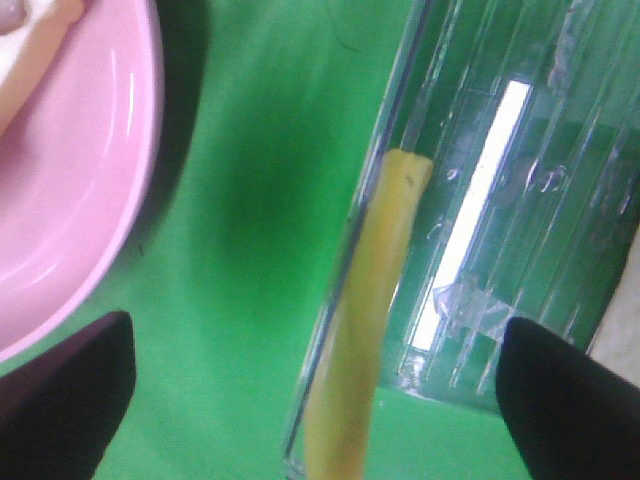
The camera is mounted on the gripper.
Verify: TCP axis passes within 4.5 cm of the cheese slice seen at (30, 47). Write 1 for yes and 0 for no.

0

